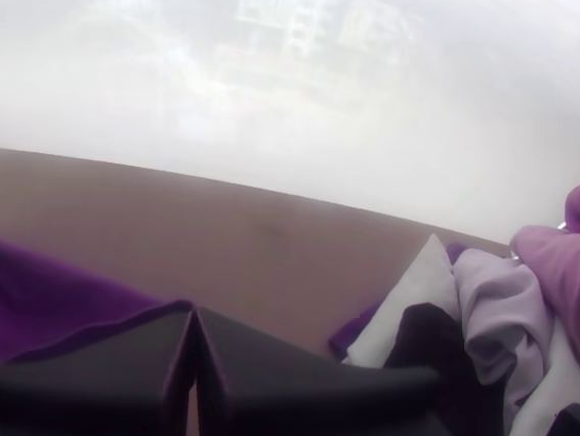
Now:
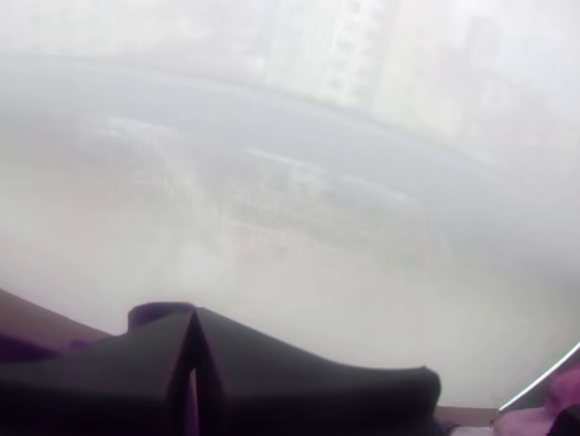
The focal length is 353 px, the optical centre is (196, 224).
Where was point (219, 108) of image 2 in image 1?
out of view
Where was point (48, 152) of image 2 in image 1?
[10, 8]
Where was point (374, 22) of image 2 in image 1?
out of view
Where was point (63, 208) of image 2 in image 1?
[31, 58]
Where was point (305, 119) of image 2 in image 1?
out of view
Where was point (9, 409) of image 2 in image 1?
on the gripper
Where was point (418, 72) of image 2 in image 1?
out of view
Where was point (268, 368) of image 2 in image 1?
on the gripper
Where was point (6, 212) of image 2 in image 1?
out of view
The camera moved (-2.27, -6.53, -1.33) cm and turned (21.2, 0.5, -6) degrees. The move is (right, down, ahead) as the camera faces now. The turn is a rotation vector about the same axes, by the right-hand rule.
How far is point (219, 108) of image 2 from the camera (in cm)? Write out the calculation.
In image 1: out of view, so can't triangulate
Depth by eye ≈ 39.7 cm
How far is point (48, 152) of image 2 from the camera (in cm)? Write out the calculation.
In image 1: (10, 8)
Lens distortion: too large to triangulate
Depth by eye ≈ 46.3 cm
